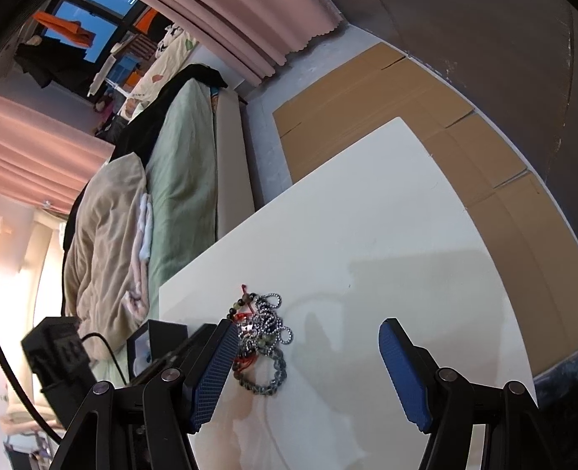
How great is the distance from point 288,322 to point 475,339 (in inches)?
6.04

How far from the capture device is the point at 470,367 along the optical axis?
0.370ft

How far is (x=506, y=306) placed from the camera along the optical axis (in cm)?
10.9

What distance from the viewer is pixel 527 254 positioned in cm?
38.7

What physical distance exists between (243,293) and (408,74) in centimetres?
98.0

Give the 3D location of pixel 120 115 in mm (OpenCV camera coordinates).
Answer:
(-1197, -864, 1389)

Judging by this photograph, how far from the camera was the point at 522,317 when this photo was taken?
1.163 ft

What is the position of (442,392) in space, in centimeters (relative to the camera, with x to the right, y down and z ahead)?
(5.0, 5.1, 6.1)

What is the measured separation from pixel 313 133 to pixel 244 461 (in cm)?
102.0

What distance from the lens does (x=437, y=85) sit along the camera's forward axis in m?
0.671

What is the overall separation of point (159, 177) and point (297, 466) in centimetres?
72.7

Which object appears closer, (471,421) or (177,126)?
(471,421)

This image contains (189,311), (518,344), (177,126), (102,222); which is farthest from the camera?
(177,126)

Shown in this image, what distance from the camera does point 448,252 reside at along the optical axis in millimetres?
147

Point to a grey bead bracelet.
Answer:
(275, 377)

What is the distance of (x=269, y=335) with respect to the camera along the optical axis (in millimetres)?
223

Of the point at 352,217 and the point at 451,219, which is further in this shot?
the point at 352,217

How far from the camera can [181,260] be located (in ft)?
1.664
